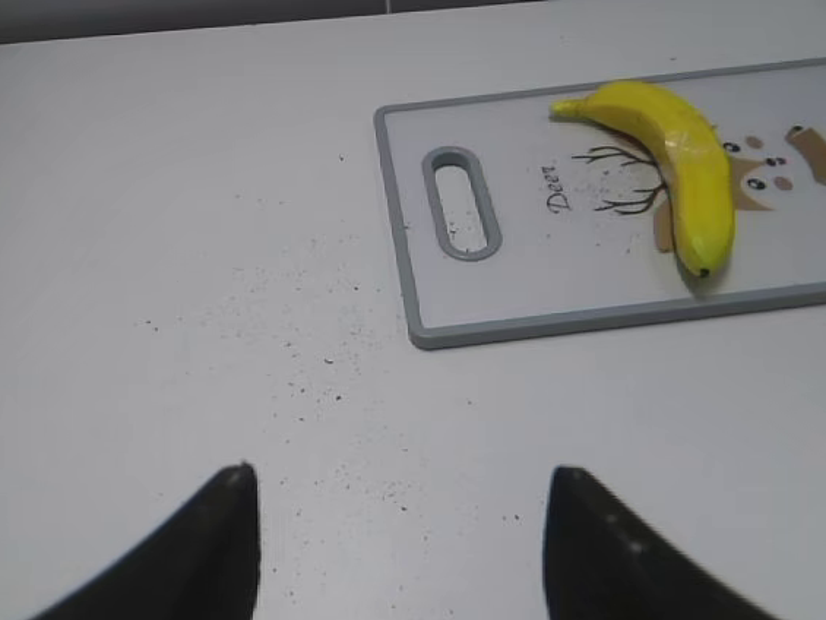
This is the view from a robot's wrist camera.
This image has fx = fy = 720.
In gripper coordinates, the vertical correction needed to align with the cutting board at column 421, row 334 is 2.9 in down.
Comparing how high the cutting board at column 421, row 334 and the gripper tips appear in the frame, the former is higher.
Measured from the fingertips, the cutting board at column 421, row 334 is 11.5 in away.
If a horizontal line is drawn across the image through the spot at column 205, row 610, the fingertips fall above it.
